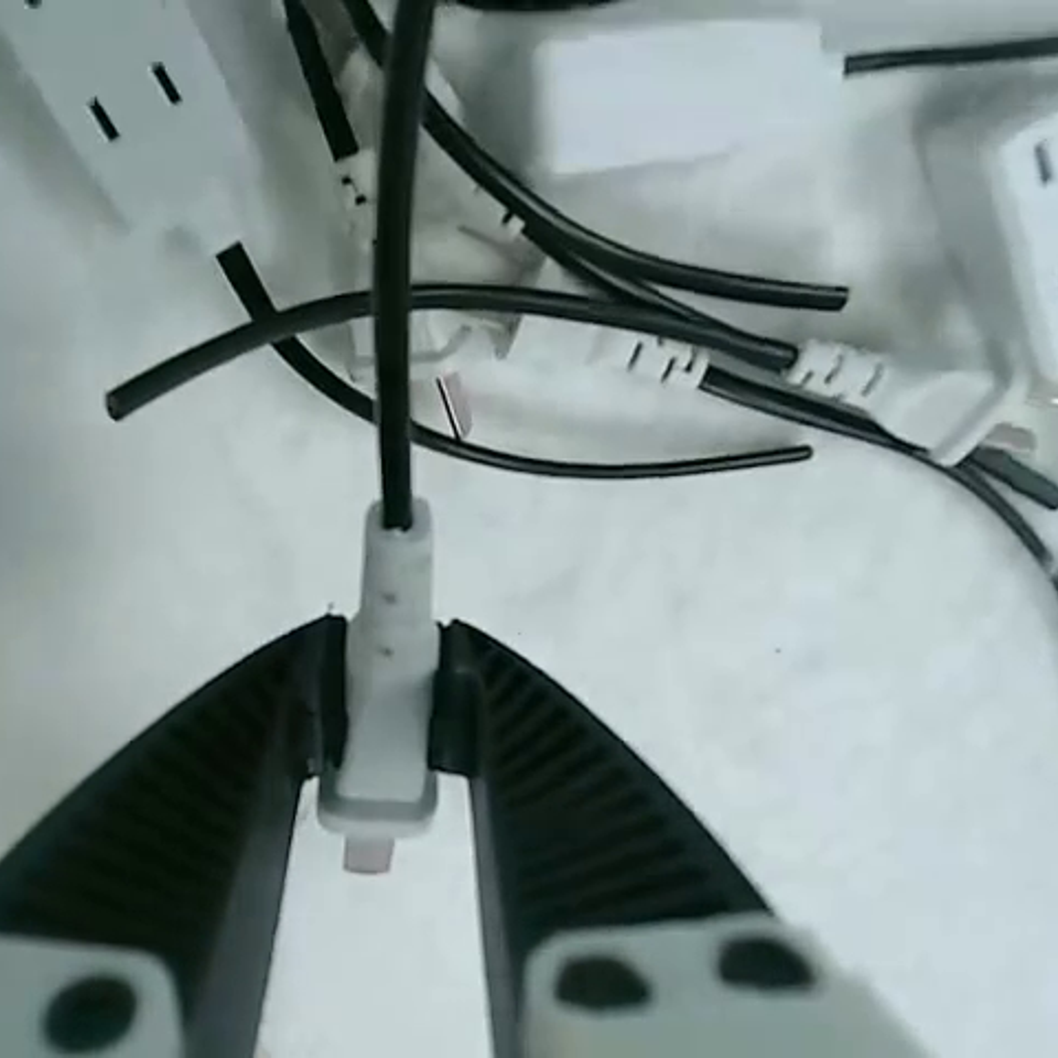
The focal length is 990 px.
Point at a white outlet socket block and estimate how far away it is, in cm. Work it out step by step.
Pixel: (126, 100)
Opposite edges: (69, 145), (210, 54)
Span in pixels = √((210 - 69)² + (145 - 54)²) = 168 px
True span ≈ 2.7 cm
Distance from the camera = focal length × true span / span in pixels = 990 × 2.7 / 168 = 15.9 cm
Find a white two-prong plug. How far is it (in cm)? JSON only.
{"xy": [380, 748], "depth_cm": 12.8}
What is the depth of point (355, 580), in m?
0.206
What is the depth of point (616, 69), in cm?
14.9
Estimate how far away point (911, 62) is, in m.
0.175
